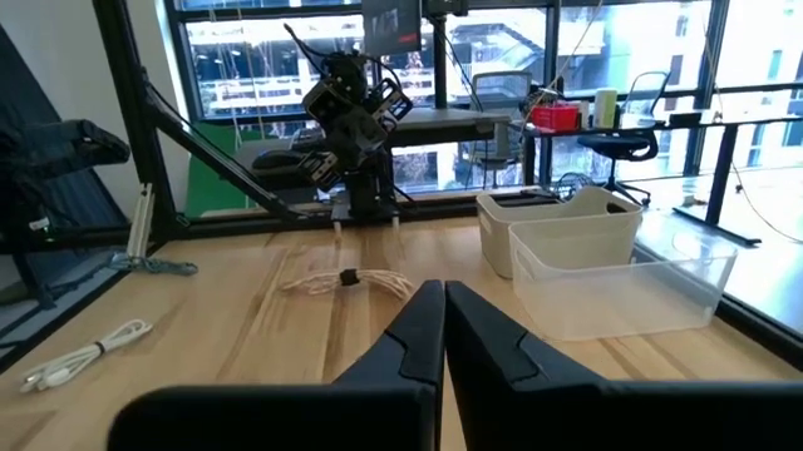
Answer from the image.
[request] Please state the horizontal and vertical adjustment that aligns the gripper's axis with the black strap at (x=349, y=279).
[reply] left: 8.8 centimetres, down: 19.0 centimetres
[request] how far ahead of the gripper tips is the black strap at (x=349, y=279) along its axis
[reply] about 36.4 centimetres
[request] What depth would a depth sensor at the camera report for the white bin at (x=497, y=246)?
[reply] about 52.6 centimetres
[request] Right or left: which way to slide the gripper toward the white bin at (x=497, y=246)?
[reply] right
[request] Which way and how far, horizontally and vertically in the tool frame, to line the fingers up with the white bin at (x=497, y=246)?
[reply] right: 10.2 centimetres, down: 15.4 centimetres
